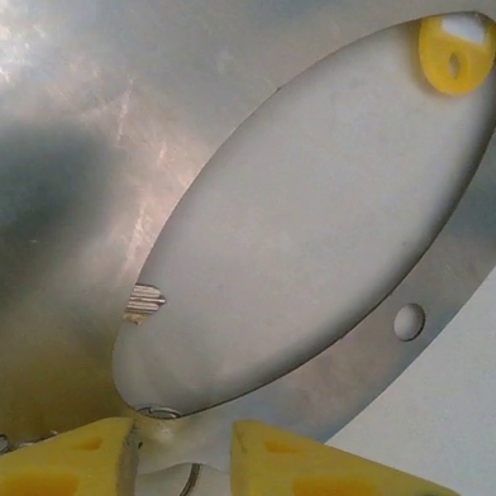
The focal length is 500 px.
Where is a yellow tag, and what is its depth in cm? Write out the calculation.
Pixel: (458, 52)
Edge pixels: (459, 14), (459, 95)
Span in the image = 95 − 14 = 81 px
Physical span ≈ 1.7 cm
Depth = focal length × physical span / span in the image = 500 × 1.7 / 81 = 10.5 cm
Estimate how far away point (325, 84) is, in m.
0.11
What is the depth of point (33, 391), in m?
0.09
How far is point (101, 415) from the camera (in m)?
0.10
